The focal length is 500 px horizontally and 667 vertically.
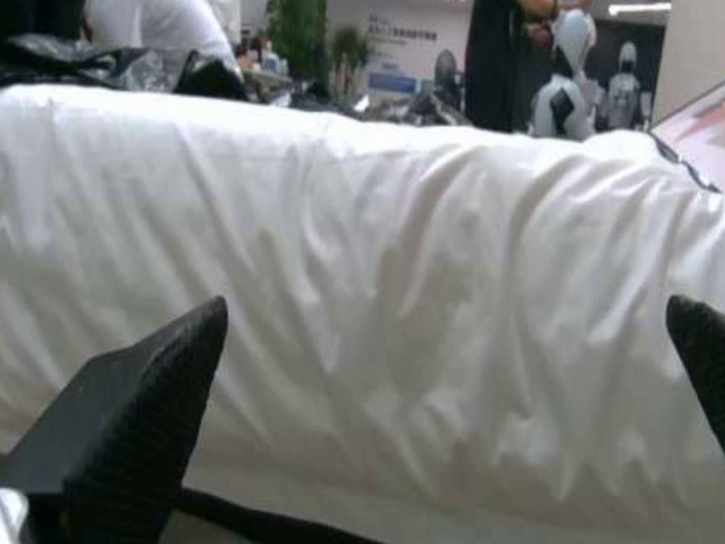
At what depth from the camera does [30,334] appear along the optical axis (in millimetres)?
519

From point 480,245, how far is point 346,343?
0.126m

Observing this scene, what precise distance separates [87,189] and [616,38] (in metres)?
4.662

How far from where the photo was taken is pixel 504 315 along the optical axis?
0.380m

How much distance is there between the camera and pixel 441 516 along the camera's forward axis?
415mm

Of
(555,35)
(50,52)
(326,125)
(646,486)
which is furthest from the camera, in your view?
(555,35)

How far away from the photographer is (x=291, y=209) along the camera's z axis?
0.439 metres

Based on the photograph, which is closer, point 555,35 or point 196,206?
point 196,206

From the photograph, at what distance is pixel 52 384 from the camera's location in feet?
1.700

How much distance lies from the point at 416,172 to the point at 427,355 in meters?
0.112

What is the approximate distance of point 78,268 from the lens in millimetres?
497

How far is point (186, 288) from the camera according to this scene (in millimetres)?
466

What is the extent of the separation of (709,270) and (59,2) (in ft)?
4.153

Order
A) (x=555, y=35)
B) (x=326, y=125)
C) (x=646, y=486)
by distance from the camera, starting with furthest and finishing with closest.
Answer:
(x=555, y=35) → (x=326, y=125) → (x=646, y=486)

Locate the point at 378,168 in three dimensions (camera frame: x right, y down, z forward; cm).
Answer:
(1.5, -6.4, 42.2)

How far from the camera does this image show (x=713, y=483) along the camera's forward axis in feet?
1.055

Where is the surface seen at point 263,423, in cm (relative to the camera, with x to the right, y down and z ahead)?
(-8.8, 10.3, 45.5)

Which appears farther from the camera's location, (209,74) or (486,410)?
(209,74)

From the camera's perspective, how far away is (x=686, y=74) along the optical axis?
296.7 centimetres

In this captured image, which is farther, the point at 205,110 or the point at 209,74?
the point at 209,74

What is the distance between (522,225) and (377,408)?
0.162 meters

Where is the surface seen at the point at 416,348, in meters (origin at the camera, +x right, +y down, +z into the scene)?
(0.045, 0.047, 0.403)

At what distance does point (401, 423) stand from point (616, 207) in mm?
213
